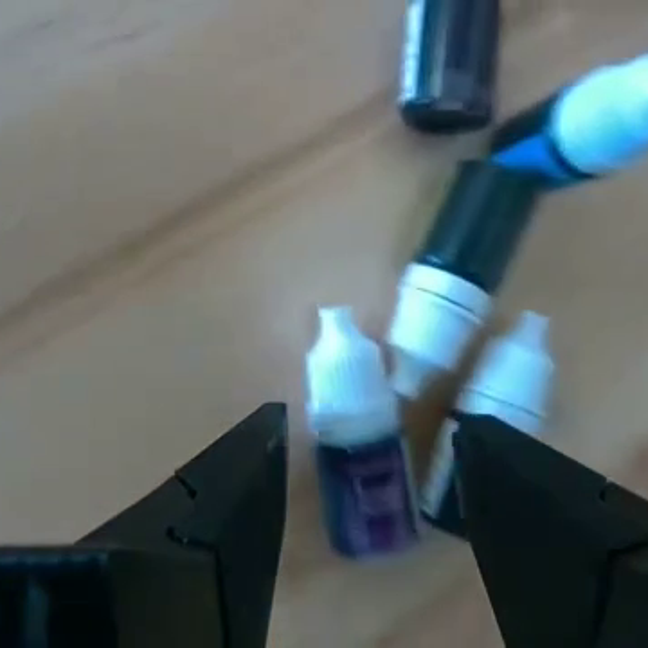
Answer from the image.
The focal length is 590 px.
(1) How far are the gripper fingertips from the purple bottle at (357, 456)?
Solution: Around 0.7 centimetres.
